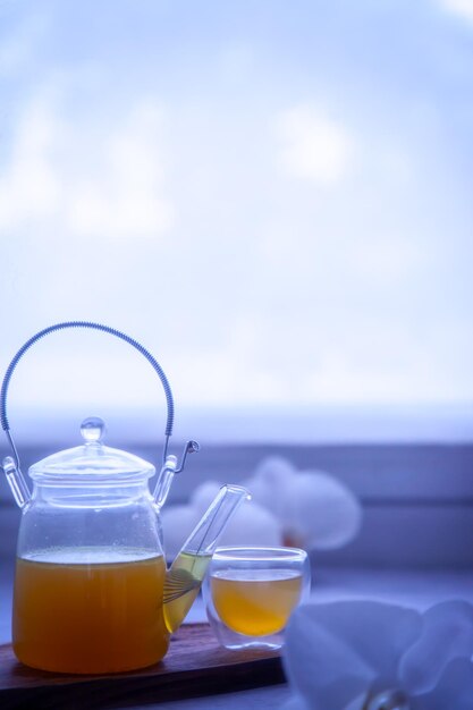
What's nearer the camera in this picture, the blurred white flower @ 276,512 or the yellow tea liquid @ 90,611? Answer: the yellow tea liquid
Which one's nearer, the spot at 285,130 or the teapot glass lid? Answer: the teapot glass lid
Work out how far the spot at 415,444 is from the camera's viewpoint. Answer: about 1.38m
